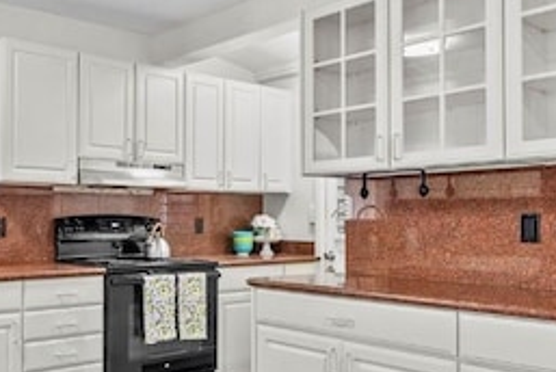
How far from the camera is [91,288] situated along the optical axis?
334 cm

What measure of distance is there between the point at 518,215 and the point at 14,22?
2.87 metres

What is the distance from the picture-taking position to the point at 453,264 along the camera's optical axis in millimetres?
2927

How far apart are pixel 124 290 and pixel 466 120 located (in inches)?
74.9

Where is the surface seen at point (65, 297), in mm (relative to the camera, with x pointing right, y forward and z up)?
(-1083, 3221, -568)

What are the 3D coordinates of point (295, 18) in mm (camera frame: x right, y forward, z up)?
(72, 3589, 880)

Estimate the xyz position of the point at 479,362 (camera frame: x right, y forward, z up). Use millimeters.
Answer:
(608, 2130, -549)

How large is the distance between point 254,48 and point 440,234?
2146mm

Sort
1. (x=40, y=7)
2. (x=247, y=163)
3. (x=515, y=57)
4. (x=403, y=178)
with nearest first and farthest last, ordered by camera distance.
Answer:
(x=515, y=57), (x=403, y=178), (x=40, y=7), (x=247, y=163)

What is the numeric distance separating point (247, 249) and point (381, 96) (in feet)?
7.30

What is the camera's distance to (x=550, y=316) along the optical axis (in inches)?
78.3

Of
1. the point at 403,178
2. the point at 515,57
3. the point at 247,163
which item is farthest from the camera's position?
the point at 247,163

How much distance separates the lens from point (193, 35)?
4.17 meters

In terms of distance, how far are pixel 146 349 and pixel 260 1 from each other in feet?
6.67

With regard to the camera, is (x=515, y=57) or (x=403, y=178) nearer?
(x=515, y=57)

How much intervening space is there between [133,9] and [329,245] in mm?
2086

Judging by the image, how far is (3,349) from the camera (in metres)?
2.96

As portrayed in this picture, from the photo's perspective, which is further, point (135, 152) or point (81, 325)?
point (135, 152)

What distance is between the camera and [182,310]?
3.64m

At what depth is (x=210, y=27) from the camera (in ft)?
13.3

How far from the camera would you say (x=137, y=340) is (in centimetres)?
348

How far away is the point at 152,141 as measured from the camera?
4.08 metres
